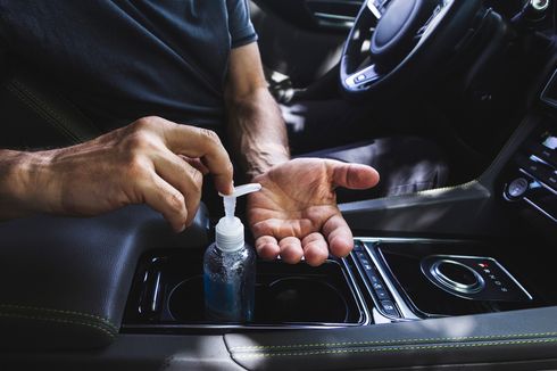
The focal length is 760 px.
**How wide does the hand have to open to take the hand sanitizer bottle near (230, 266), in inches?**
1.9 inches

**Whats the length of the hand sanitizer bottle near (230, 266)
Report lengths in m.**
0.129 metres

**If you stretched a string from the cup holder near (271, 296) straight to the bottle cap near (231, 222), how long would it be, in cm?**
13.9 centimetres

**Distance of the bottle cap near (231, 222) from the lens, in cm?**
68.2 centimetres

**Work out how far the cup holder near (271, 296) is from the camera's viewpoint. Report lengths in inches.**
31.1 inches

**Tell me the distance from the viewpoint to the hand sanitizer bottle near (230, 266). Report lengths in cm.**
73.1 centimetres

